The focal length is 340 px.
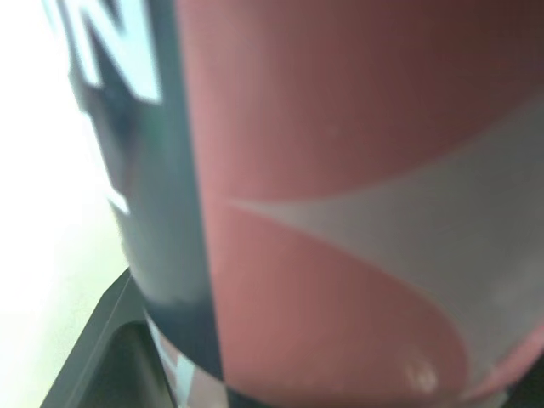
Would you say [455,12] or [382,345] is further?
[382,345]

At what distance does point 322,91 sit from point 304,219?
0.65 inches

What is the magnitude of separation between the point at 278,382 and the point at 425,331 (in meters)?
0.028

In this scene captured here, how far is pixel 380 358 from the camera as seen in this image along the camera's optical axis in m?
0.055

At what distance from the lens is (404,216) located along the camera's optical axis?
0.143 feet

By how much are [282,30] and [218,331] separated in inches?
1.88

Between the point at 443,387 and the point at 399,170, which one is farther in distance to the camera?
the point at 443,387

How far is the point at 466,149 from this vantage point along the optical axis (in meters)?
0.041

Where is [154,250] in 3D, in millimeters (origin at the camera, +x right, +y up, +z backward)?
(-21, -8, -58)

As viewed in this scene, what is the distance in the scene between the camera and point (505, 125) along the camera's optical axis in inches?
1.59

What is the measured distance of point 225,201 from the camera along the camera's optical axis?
0.047m

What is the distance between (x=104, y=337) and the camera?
2.45 inches

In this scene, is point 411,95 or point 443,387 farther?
point 443,387

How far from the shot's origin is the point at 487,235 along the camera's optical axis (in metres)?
0.046

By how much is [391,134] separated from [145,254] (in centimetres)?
4.6

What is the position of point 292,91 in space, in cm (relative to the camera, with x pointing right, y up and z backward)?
(0.2, 1.3, -4.0)

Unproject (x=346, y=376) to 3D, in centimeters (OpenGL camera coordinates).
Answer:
(1.3, -3.1, -5.8)

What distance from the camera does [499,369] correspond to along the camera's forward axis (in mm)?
62

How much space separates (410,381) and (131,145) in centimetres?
6.2

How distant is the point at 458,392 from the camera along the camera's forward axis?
63 mm

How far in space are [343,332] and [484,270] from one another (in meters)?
0.023
